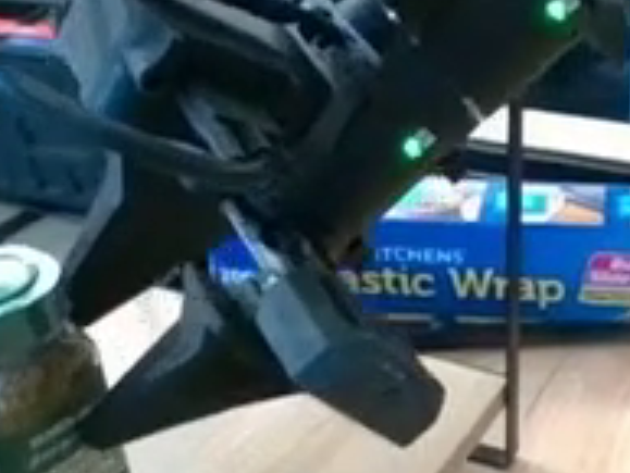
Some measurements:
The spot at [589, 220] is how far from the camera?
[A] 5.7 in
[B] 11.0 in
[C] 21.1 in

[C]

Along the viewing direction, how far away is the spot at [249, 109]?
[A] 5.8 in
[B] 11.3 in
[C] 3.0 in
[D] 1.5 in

[B]

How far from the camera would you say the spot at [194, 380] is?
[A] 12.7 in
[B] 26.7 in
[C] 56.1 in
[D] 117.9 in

[A]

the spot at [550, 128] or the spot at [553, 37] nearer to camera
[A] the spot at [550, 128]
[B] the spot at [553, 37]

[B]

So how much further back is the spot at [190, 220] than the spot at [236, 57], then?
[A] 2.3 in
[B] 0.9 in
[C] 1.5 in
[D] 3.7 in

[D]

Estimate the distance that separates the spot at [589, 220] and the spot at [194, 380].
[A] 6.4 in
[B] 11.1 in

[B]

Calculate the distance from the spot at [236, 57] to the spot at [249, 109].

0.6 in

